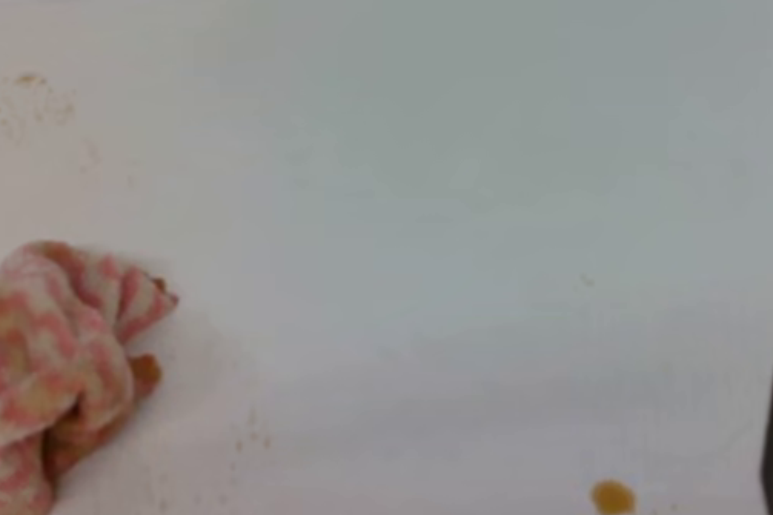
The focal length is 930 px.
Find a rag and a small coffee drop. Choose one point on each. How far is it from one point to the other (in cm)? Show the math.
Rag: pixel (57, 383), depth ≈ 28.4 cm
Small coffee drop: pixel (610, 497), depth ≈ 29.7 cm
Difference across the image ≈ 17.3 cm
Depth difference = 29.7 − 28.4 = 1.3 cm
Total distance = √(difference across the image² + depth difference²) = √(17.3² + 1.3²) = 17.3 cm
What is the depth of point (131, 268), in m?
0.360
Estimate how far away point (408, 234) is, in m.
0.393
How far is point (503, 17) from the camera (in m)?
0.542
